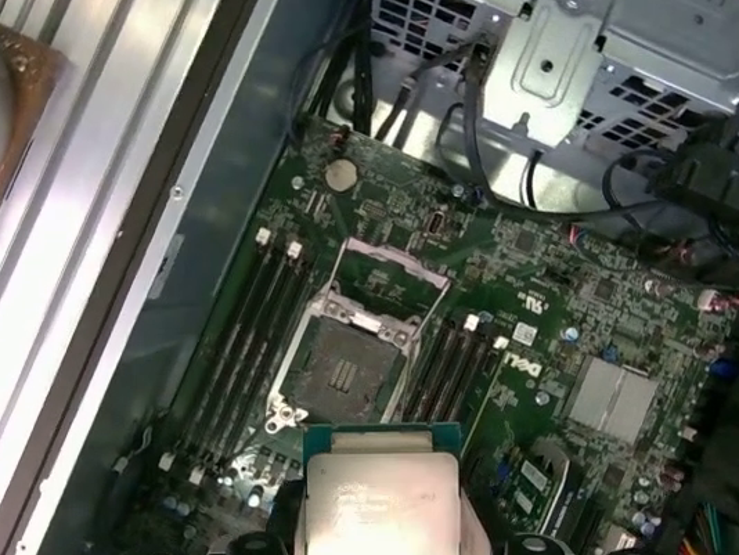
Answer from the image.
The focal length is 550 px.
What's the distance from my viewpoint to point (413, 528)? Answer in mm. 151mm
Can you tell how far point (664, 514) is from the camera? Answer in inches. 13.5in
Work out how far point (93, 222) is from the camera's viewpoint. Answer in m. 0.363m
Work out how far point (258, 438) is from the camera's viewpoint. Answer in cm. 34.1cm
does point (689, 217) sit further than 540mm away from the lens No
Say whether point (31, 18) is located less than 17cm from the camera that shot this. No
